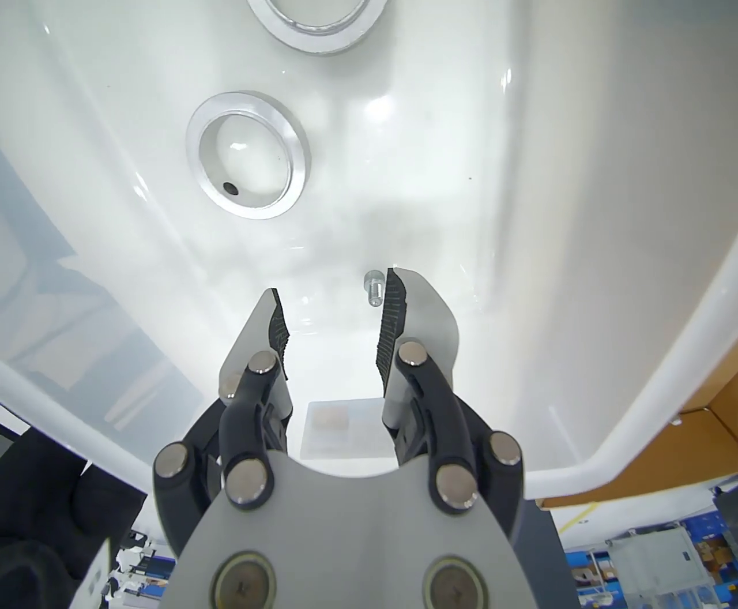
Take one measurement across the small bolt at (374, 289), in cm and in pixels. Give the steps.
True size ≈ 2.1 cm
Endpoints: (374, 270), (374, 307)
Apparent size = 307 - 270 = 37 px
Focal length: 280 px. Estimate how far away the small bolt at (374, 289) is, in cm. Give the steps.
Distance from the camera = focal length · true size / apparent size = 280 · 2.1 / 37 = 15.9 cm
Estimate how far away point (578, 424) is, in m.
0.104
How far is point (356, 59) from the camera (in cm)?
10.2
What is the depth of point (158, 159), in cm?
12.7
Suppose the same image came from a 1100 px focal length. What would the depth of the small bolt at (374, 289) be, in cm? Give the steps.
Distance from the camera = focal length · true size / apparent size = 1100 · 2.1 / 37 = 62.4 cm
